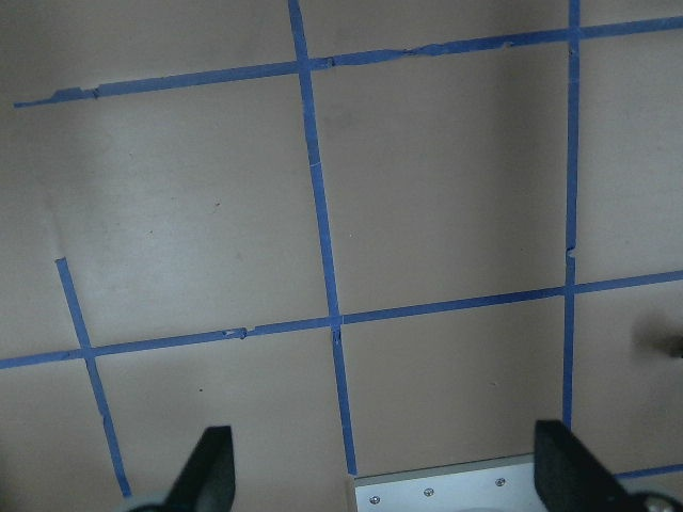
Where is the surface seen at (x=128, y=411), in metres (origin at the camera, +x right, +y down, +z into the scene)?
(-0.222, 0.160, 0.511)

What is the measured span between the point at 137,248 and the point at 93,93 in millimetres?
139

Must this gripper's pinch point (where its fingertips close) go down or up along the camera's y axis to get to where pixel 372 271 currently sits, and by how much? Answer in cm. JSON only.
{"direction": "up", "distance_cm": 4.3}

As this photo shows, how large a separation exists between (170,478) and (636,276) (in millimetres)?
531

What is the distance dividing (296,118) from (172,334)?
241mm

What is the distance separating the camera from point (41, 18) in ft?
1.329

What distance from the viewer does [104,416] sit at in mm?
511

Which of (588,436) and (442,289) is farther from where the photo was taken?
(588,436)

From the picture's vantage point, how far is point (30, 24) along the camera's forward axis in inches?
15.98

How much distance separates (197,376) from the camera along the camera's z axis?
0.504 meters

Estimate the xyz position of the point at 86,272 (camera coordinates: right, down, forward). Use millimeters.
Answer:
(-242, 15, 467)

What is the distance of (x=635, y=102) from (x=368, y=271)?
0.945 ft

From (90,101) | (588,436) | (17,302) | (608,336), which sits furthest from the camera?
(588,436)

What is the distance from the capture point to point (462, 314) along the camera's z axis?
0.500m

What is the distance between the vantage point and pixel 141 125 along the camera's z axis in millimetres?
433

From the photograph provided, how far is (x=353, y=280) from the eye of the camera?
0.484 metres

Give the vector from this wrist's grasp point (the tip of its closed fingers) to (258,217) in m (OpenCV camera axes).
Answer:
(-0.091, -0.094, 0.301)

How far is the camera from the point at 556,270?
1.615ft

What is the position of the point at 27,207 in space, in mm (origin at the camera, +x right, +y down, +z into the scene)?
(-286, -44, 448)

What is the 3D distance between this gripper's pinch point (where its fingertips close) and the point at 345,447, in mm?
406

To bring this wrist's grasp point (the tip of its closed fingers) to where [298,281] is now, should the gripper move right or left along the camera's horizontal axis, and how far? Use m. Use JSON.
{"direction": "left", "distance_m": 0.056}

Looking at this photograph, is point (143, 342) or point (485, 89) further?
point (143, 342)

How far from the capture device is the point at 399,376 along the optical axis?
0.516 metres

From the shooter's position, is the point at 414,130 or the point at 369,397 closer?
the point at 414,130

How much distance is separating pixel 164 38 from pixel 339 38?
5.77 inches

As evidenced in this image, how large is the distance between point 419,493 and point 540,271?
275 millimetres

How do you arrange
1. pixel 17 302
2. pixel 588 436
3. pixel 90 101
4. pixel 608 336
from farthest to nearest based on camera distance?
pixel 588 436, pixel 608 336, pixel 17 302, pixel 90 101
